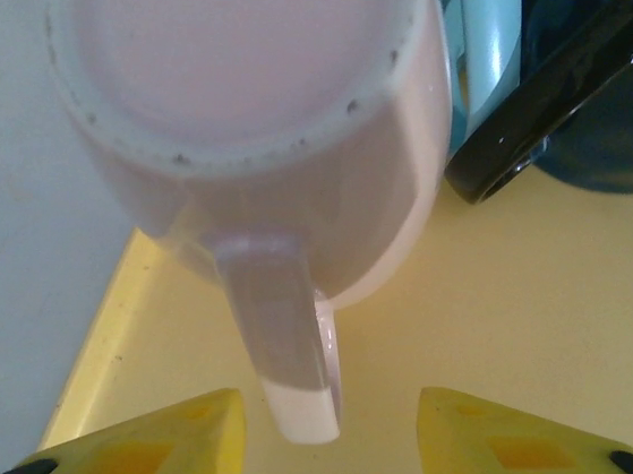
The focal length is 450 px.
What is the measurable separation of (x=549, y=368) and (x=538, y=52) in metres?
0.10

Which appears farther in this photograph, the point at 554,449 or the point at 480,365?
the point at 480,365

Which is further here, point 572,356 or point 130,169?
point 572,356

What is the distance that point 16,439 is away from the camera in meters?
0.15

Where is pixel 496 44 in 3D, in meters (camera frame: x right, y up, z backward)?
(0.041, 0.044, -0.101)

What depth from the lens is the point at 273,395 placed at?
9.5 centimetres

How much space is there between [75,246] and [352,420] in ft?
0.39

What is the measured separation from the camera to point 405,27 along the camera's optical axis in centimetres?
5.8

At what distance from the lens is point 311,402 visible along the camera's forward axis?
9.8cm

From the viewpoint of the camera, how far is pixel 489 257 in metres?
0.15

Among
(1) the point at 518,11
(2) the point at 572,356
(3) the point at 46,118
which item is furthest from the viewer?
(3) the point at 46,118

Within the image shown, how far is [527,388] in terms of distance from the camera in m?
0.14

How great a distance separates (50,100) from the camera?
17.9 cm

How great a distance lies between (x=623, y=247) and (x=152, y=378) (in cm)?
16.5

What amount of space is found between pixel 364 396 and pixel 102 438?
3.64 inches

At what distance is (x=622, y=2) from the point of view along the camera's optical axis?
0.09 m

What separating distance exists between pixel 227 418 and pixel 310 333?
2.2 centimetres

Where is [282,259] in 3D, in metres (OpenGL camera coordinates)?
(-0.005, -0.004, -0.069)

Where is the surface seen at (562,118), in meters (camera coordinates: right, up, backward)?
(0.056, 0.027, -0.101)

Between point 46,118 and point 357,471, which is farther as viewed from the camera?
point 46,118

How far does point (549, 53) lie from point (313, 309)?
0.266 ft

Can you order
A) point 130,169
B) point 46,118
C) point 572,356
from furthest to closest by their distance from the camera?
point 46,118 > point 572,356 > point 130,169

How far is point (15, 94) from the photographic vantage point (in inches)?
7.13
